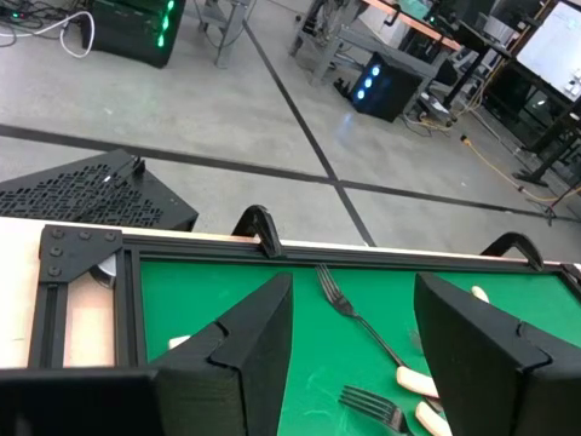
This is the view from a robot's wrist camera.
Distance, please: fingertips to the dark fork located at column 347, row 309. ~35.9cm
